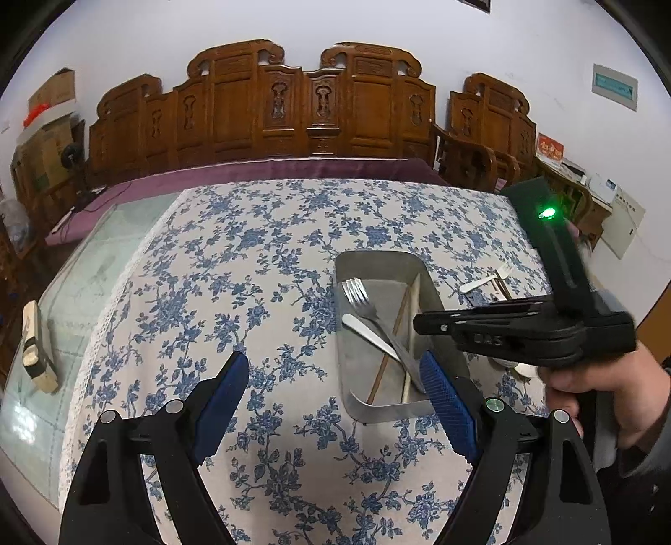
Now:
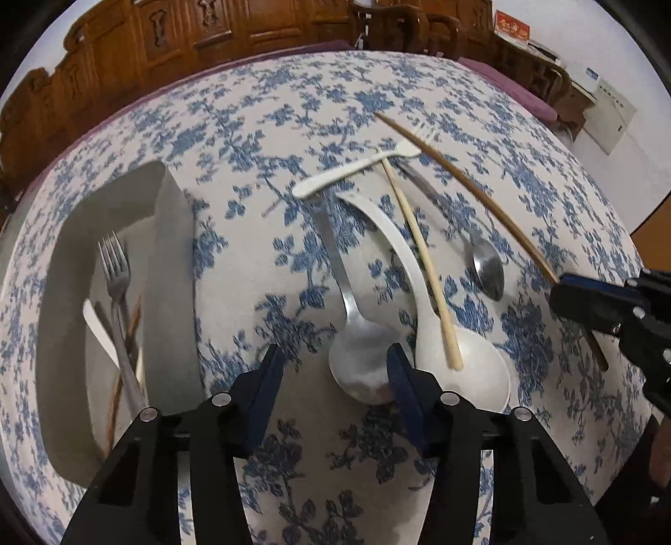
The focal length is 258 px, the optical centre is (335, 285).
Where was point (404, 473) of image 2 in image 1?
[518, 403]
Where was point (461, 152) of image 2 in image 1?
[522, 277]
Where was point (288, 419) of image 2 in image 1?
[477, 379]
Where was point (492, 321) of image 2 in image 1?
hidden
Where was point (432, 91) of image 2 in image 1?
[504, 233]
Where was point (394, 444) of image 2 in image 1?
[513, 390]
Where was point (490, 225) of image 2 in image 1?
hidden
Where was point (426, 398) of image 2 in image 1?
on the gripper
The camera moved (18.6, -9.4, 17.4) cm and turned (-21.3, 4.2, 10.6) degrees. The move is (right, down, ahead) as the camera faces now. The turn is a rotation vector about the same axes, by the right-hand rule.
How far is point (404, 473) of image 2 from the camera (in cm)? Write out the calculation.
In image 1: (518, 403)
Lens distortion: too large to triangulate
Depth: about 10.9 cm
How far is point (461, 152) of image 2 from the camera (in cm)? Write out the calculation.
In image 1: (522, 277)
Lens distortion: too large to triangulate
Depth: about 21.8 cm
